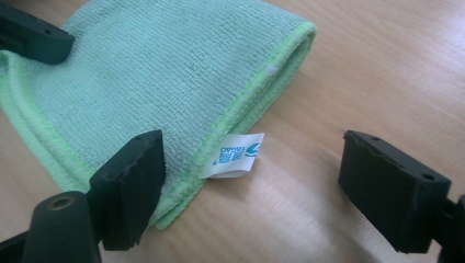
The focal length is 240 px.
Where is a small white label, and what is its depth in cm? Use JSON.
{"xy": [234, 153], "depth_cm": 9.0}
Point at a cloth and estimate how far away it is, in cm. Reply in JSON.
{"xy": [154, 71], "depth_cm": 10.7}
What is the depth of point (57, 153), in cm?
11.0
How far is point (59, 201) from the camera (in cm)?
5.8
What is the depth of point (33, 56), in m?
0.124
